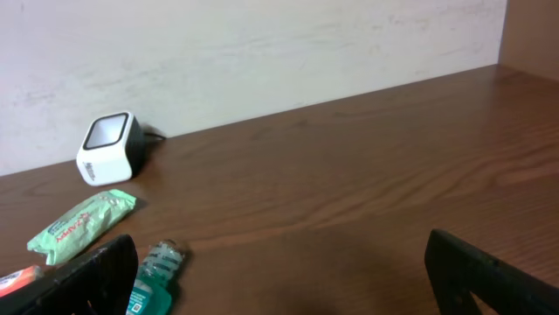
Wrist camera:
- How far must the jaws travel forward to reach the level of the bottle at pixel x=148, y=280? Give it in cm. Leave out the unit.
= 11.9
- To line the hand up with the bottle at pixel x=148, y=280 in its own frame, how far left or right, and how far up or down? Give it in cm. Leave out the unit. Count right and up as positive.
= [-12.1, -14.4]
